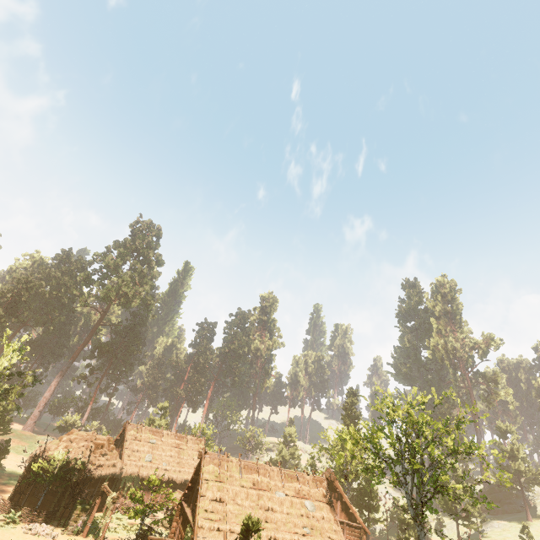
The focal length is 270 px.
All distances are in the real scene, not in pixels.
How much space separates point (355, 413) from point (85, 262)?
7456cm

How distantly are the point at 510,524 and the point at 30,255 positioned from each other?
124 m

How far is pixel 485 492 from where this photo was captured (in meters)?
60.6

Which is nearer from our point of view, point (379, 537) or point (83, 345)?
point (379, 537)

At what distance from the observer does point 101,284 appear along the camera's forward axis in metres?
63.9

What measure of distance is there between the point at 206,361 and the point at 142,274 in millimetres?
30408

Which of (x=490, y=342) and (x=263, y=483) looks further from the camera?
(x=490, y=342)

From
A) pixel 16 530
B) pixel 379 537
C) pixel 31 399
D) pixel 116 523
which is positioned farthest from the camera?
pixel 31 399

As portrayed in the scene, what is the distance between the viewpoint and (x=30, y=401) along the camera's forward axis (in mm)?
64188

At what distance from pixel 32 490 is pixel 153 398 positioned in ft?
159

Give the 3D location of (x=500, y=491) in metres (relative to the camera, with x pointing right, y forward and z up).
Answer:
(50.43, 59.00, -48.40)

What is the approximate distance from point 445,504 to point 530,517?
82.5 ft

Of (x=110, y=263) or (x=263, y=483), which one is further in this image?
(x=110, y=263)

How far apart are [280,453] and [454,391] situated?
48.1m

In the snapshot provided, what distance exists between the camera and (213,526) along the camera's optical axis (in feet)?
60.9

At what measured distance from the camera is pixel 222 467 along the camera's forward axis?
22875 mm

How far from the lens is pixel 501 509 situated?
189 feet

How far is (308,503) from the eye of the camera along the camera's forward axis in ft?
75.2

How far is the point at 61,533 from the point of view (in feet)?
72.5

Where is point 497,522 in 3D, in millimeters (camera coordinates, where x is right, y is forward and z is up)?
(42925, 50969, -47704)

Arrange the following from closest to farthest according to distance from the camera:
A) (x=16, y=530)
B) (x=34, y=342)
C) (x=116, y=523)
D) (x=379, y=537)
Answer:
(x=16, y=530)
(x=116, y=523)
(x=379, y=537)
(x=34, y=342)

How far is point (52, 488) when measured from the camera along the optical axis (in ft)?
84.6

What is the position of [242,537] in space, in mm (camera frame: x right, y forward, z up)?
(-1757, 17297, -17108)
